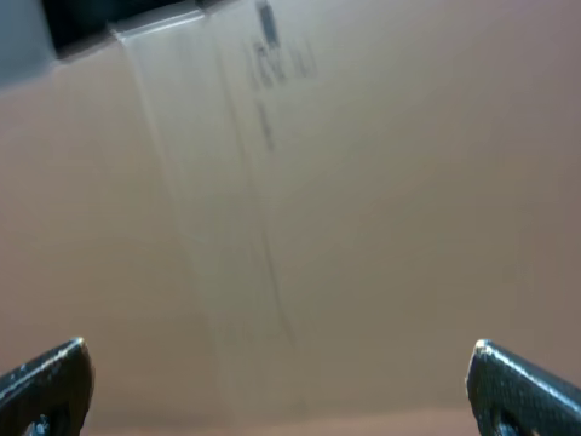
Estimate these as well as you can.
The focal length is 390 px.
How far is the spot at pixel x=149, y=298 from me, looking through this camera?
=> Roughly 77.1 cm.
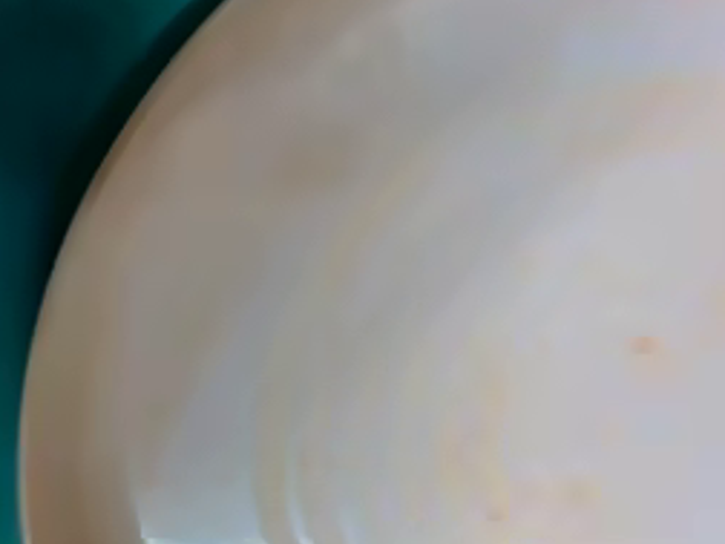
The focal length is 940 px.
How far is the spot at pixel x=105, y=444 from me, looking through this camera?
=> Roughly 13.9 cm.
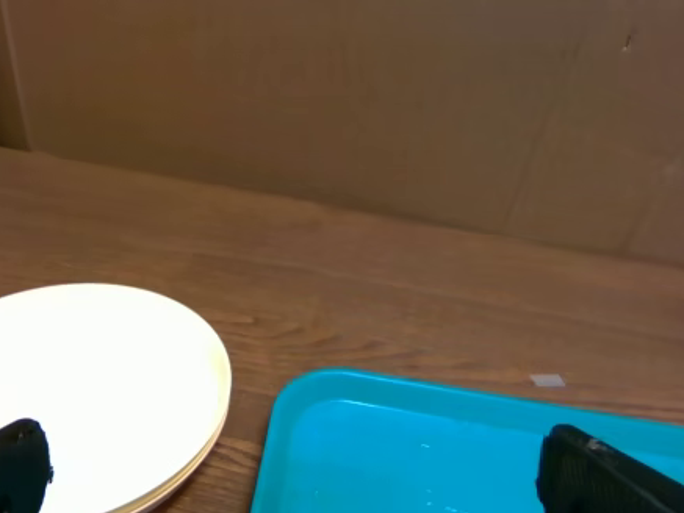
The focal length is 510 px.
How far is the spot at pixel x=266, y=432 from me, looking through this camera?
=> Roughly 30.3 cm.
